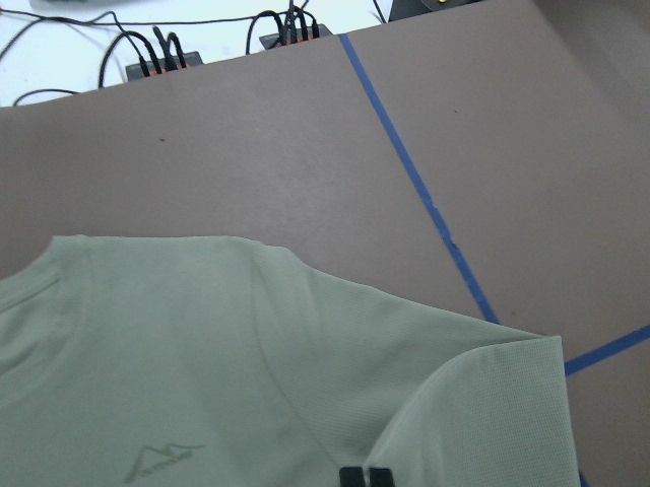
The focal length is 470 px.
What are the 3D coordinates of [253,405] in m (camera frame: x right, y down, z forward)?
(-0.055, 0.122, 0.352)

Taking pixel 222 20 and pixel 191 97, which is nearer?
pixel 191 97

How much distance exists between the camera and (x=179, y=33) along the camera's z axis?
0.632 metres

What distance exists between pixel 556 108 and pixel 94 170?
46.5 centimetres

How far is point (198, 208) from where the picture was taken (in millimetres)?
416

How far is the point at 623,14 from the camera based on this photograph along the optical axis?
1.864ft

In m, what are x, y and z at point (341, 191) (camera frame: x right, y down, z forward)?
(0.014, -0.047, 0.435)

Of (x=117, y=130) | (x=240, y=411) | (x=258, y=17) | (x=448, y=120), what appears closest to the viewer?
(x=240, y=411)

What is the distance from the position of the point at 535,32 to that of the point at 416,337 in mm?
395

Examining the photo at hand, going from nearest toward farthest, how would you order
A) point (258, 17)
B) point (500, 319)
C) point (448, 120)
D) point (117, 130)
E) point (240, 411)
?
point (240, 411)
point (500, 319)
point (117, 130)
point (448, 120)
point (258, 17)

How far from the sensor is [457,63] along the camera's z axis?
1.683 feet

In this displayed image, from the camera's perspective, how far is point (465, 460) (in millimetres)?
337

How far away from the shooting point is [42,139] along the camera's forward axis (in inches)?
17.02

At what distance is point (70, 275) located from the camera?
1.251 feet

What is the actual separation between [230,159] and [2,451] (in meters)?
0.286

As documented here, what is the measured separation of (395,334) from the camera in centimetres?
38.3

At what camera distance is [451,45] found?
0.523 meters

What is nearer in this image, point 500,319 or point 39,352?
point 39,352

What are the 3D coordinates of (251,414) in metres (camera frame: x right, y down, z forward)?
(-0.056, 0.128, 0.349)

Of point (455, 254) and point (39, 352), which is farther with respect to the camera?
point (455, 254)

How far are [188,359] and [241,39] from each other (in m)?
0.458

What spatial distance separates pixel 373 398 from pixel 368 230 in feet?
0.470

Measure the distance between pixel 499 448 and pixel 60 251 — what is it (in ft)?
1.238
